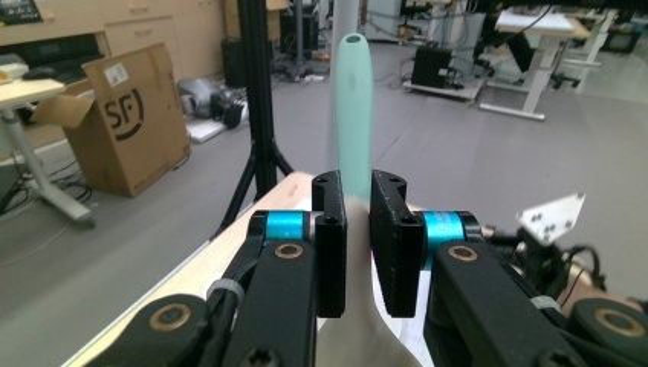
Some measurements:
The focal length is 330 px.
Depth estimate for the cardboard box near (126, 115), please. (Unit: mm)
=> Approximately 1559 mm.
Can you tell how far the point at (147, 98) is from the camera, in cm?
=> Maybe 166.6 cm.
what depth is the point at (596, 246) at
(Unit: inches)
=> Around 58.1 in.
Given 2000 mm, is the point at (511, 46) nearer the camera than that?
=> No.
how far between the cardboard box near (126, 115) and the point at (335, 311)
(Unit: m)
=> About 1.781 m, straight-line.
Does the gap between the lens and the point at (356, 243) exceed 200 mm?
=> No.
